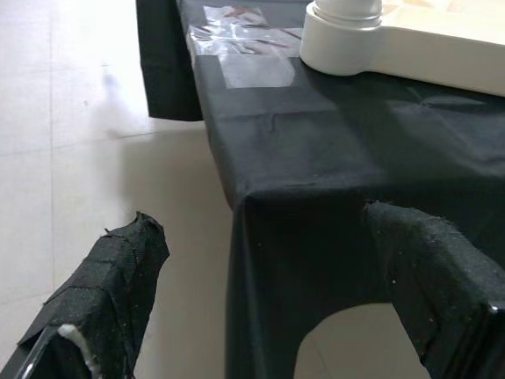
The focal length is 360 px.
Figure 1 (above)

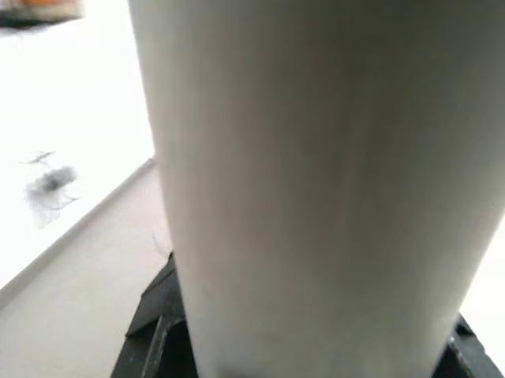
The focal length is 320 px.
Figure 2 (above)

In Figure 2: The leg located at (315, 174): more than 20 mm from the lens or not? Yep.
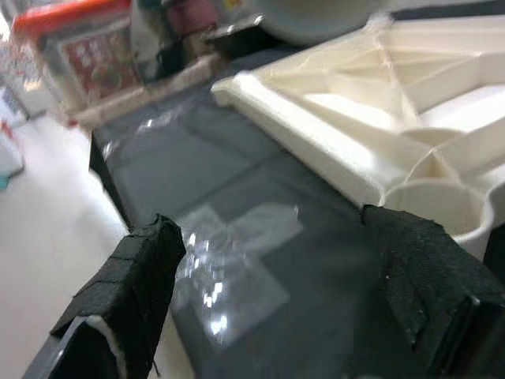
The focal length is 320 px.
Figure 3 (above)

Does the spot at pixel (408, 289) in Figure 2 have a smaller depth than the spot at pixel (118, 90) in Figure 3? Yep.
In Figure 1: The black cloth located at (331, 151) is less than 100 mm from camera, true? Nope.
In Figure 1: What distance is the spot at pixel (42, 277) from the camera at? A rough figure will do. 789 mm.
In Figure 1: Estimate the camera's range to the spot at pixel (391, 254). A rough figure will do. 91 mm.
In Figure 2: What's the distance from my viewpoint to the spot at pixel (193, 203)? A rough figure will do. 53 mm.
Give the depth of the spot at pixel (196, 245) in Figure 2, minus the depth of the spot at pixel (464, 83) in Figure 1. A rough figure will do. -210 mm.
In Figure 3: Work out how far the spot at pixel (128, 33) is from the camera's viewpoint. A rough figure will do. 945 mm.
